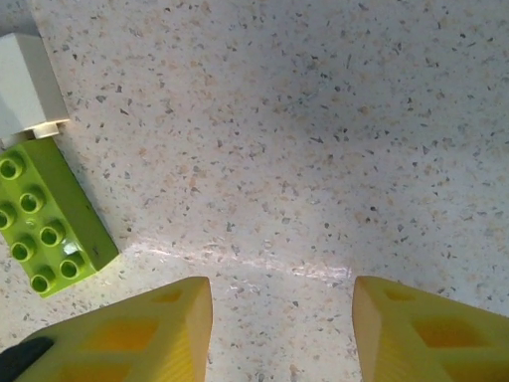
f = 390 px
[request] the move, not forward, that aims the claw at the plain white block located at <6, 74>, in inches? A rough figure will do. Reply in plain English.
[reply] Move 4 in left and 1 in up to align with the plain white block located at <6, 74>.
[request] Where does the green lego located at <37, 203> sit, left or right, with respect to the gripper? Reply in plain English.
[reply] Easy: left.
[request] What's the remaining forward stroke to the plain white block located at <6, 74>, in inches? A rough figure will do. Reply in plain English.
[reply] The plain white block located at <6, 74> is 3 in ahead.
